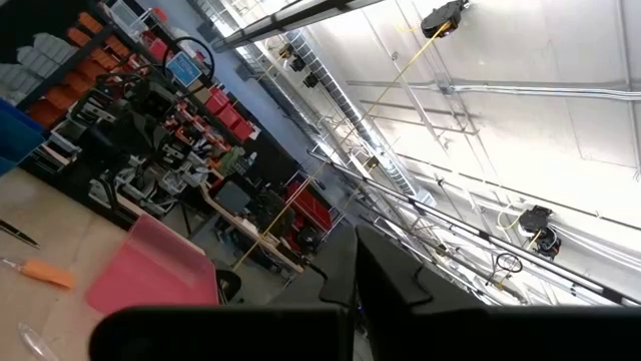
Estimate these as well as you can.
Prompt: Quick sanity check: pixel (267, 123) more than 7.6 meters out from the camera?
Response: no

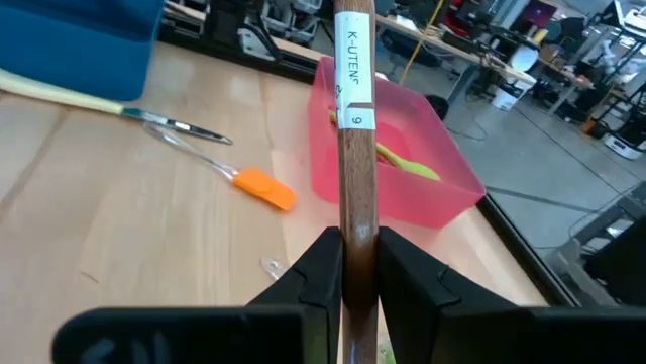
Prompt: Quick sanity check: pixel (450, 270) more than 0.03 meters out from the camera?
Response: yes

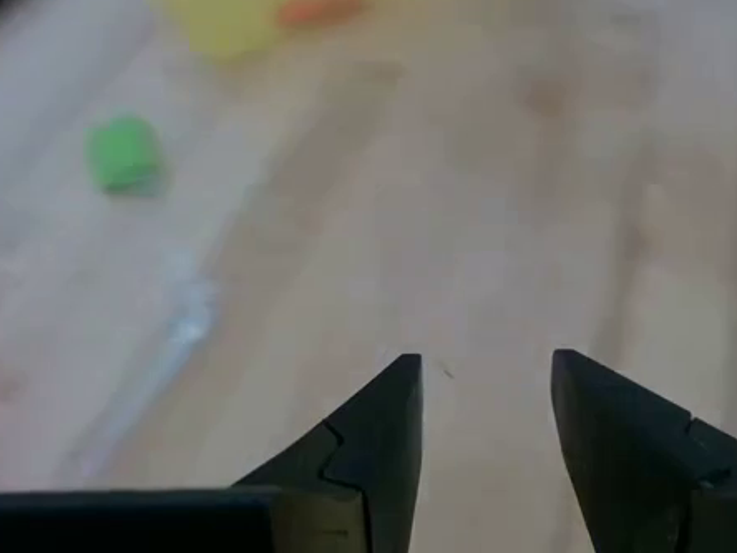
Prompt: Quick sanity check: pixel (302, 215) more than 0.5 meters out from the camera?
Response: no

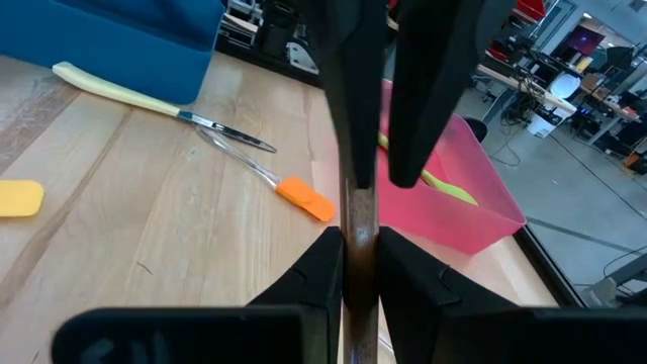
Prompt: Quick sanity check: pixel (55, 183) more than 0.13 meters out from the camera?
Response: yes

